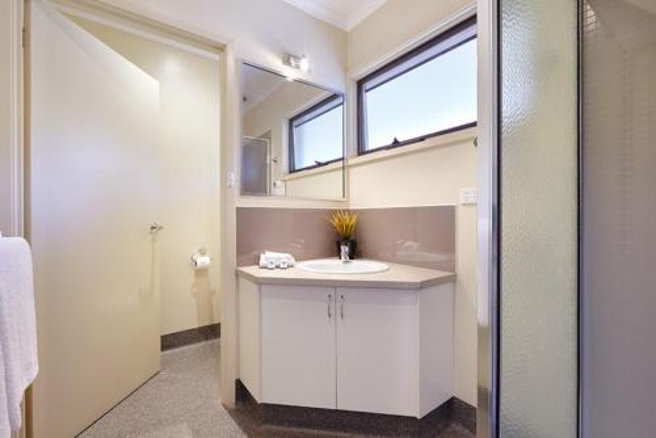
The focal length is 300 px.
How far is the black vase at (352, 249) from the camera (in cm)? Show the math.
Opposite edges: (336, 248), (357, 248)
Physical size: about 14.5 cm
Apparent size = 357 - 336 = 21 px
Distance from the camera = focal length * physical size / apparent size = 300 * 14.5 / 21 = 207.1 cm
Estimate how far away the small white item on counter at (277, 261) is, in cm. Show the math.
Opposite edges: (258, 258), (295, 262)
Physical size: about 21.2 cm
Apparent size = sqrt((295 - 258)^2 + (262 - 258)^2) = 37 px
Distance from the camera = focal length * physical size / apparent size = 300 * 21.2 / 37 = 171.9 cm
